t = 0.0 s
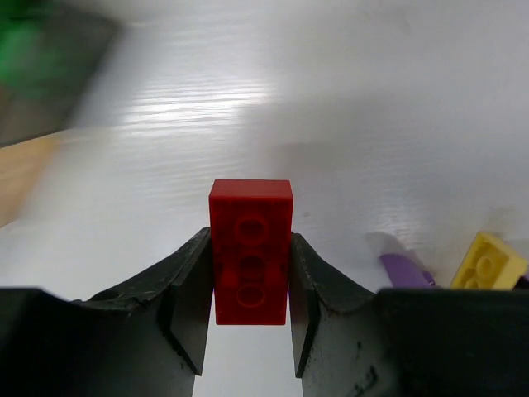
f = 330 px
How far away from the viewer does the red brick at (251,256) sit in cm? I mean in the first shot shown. ~13.0 cm
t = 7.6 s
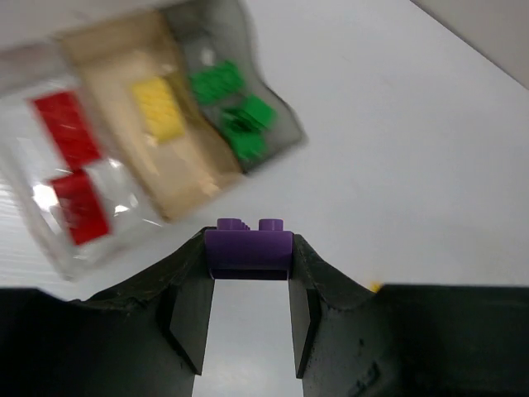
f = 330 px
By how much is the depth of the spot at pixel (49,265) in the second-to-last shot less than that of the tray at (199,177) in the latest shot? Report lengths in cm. 10.4 cm
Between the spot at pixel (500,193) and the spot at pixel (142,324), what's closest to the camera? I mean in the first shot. the spot at pixel (142,324)
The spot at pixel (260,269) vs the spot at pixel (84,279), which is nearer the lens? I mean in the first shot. the spot at pixel (260,269)
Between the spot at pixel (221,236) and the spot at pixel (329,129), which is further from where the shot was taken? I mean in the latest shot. the spot at pixel (329,129)
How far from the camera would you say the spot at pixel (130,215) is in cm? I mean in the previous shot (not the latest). ~21.9 cm
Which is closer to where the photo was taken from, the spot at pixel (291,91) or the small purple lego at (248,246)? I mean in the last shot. the small purple lego at (248,246)
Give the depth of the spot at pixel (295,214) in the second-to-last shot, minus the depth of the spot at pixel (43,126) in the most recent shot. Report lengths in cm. -6.8 cm
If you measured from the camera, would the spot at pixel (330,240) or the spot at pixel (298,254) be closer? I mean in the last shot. the spot at pixel (298,254)
